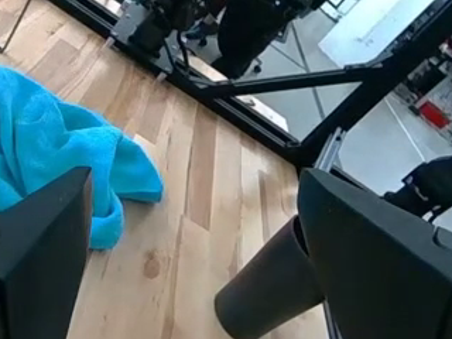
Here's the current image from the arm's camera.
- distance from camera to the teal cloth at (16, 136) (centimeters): 45.0
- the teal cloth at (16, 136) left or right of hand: left
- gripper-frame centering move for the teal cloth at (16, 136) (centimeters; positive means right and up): [-15.5, -12.1]
